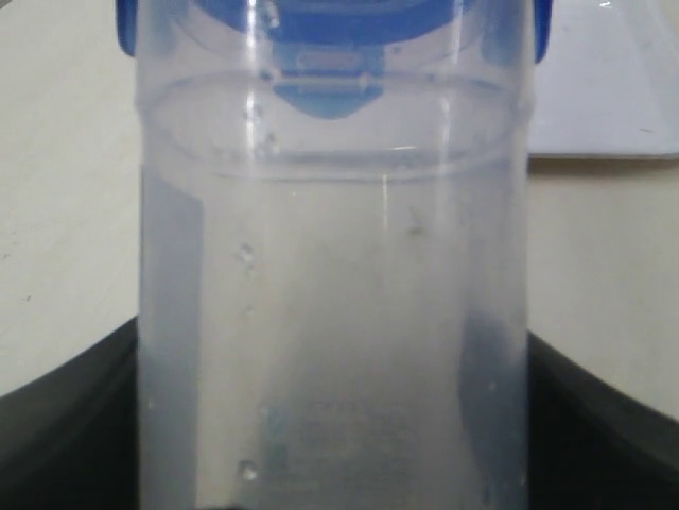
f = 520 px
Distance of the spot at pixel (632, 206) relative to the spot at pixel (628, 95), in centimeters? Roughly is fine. 8cm.
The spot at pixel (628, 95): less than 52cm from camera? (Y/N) Y.
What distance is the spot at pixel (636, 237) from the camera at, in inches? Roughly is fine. 8in.
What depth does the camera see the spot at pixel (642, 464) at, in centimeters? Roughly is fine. 6cm.
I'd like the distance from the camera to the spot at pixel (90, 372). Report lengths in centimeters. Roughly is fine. 8cm.
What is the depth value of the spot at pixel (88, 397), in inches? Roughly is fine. 3in.
